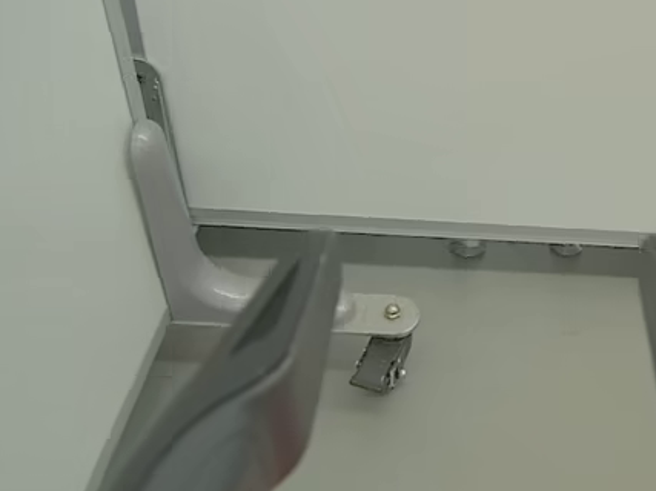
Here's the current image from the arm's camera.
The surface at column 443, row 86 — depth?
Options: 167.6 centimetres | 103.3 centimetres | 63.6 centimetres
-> 63.6 centimetres
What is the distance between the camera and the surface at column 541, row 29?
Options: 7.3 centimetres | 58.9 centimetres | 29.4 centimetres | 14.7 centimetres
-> 58.9 centimetres
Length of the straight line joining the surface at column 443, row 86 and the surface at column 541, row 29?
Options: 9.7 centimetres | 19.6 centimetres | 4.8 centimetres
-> 9.7 centimetres
